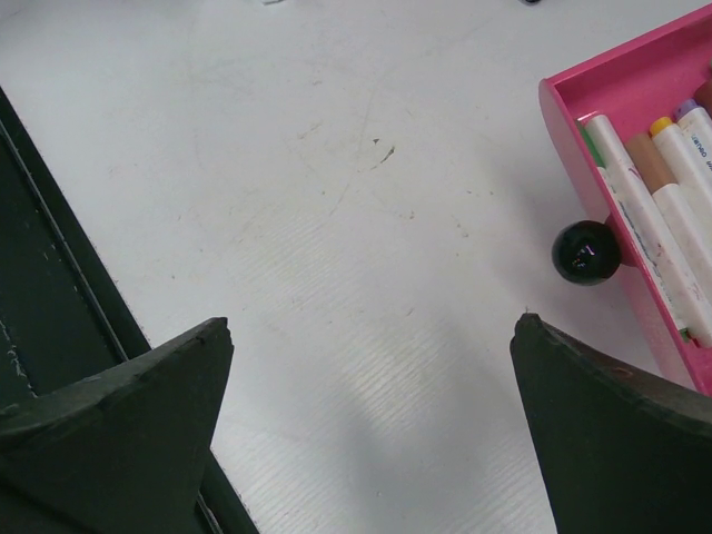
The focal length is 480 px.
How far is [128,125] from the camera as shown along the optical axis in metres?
0.43

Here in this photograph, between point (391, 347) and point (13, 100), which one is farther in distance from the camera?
point (13, 100)

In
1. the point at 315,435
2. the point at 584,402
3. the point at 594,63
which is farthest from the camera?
the point at 315,435

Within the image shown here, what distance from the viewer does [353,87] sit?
15.92 inches

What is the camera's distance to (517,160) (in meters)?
0.36

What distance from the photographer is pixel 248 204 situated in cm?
38.5

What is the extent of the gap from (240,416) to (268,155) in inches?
8.06

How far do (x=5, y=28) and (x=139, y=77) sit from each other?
0.17m

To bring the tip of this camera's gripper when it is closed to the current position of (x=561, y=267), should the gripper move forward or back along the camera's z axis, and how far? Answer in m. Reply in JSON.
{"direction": "forward", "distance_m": 0.070}

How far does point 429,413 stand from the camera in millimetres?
319

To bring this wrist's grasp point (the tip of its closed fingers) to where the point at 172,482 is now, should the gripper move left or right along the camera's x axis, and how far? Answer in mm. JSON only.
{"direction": "left", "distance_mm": 45}

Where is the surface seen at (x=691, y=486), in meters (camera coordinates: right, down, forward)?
(0.047, 0.031, 0.064)

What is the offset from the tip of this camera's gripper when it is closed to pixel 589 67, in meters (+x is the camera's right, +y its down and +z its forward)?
(0.107, -0.115, 0.077)

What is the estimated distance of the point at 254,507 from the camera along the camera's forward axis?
0.32 meters

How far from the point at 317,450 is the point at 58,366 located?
0.685 feet

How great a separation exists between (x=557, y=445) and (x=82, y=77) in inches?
19.70

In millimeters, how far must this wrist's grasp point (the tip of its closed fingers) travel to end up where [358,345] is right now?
194

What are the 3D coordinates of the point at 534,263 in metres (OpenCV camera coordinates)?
(0.128, -0.003, 0.339)

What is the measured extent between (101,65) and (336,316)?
0.33m

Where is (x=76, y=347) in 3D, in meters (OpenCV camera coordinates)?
(-0.212, 0.061, 0.370)

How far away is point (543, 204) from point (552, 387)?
0.869 ft

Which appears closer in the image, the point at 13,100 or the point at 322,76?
the point at 322,76

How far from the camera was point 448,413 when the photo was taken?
0.32m

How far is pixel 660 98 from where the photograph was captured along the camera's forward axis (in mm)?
237

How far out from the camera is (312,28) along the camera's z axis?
1.408 feet

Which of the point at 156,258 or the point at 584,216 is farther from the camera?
the point at 156,258

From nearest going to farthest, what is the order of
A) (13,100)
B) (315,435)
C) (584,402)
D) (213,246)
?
1. (584,402)
2. (315,435)
3. (213,246)
4. (13,100)
